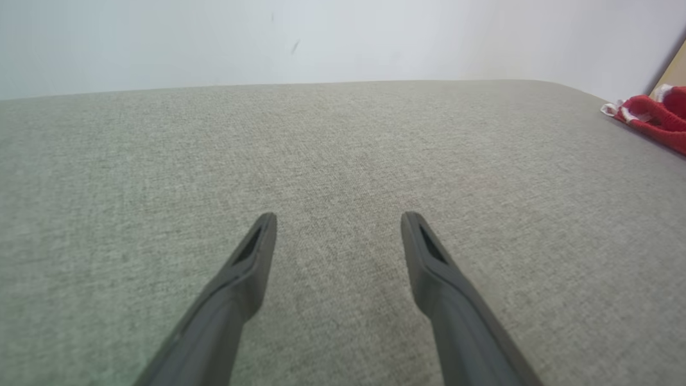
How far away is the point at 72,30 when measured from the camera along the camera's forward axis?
0.334 m

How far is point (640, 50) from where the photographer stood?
2.536 feet

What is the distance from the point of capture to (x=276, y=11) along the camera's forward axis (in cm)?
42.2

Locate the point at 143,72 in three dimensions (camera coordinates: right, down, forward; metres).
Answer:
(-0.252, -0.153, 0.388)

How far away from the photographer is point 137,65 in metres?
0.381

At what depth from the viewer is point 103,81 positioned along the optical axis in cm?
37.2

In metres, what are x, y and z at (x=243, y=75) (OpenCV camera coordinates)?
(-0.142, -0.167, 0.447)

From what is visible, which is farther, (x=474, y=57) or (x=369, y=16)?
(x=474, y=57)

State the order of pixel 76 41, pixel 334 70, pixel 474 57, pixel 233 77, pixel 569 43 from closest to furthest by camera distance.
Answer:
pixel 76 41
pixel 233 77
pixel 334 70
pixel 474 57
pixel 569 43

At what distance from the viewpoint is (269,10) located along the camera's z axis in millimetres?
417

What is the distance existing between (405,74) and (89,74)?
0.462m

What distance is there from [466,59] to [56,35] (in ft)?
2.018

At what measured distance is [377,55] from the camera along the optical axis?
1.706ft

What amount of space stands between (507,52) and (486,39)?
0.225ft

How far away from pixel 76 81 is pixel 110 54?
5.3 cm

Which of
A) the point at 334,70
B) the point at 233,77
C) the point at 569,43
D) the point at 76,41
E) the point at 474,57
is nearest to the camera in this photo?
the point at 76,41

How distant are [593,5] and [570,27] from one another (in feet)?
0.188

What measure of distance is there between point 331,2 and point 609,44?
687mm

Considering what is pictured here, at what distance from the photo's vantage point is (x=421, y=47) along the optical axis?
545mm

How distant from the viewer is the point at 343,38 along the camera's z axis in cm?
48.1

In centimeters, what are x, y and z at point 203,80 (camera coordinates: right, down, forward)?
(-19.0, -15.3, 42.5)

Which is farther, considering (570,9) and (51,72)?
(570,9)

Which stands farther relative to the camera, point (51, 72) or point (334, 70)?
point (334, 70)
